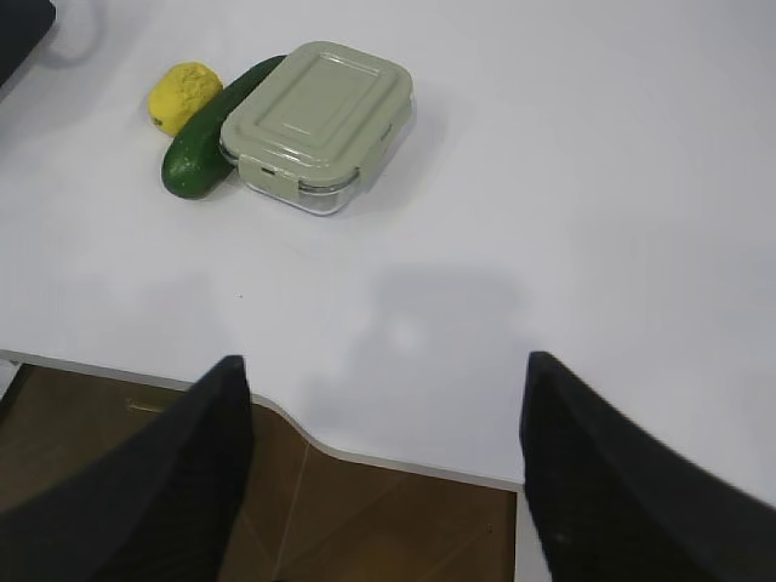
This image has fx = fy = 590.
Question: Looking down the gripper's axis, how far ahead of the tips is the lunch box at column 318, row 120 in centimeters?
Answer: 31.8

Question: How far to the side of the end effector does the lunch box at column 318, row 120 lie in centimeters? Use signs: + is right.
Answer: -4.0

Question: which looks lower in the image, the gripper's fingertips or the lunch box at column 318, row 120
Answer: the gripper's fingertips

